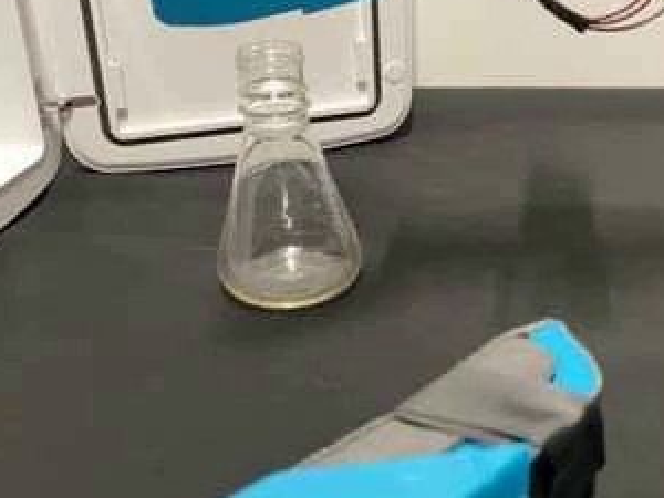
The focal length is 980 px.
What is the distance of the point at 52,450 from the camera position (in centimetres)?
43.3

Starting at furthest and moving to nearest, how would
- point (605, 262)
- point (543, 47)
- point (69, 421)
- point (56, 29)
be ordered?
1. point (543, 47)
2. point (56, 29)
3. point (605, 262)
4. point (69, 421)

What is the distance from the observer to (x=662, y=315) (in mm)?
504

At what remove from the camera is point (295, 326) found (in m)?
0.52

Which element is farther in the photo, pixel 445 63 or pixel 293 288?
pixel 445 63

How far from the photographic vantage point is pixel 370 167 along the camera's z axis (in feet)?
2.42

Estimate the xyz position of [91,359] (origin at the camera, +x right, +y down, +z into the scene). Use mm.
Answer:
(-118, 55, 503)

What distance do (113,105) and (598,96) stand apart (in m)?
0.42

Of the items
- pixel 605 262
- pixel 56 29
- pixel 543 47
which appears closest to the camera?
pixel 605 262

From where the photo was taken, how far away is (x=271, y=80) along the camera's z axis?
0.52 metres

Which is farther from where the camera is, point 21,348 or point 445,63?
point 445,63

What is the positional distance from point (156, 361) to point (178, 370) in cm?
1.6

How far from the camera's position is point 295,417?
441 millimetres

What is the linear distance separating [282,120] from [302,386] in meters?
0.14

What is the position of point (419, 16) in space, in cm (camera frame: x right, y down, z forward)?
(8.0, -21.1, 89.3)

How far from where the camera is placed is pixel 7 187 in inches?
26.31

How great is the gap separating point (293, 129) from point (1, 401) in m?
0.20

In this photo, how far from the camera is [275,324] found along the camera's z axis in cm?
52.3

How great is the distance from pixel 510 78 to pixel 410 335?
463mm

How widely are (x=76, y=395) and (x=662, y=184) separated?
414mm

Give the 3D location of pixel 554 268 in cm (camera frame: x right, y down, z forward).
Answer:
(12.9, 1.2, 56.2)

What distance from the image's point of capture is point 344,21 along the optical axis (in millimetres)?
763

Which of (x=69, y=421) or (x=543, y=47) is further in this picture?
(x=543, y=47)
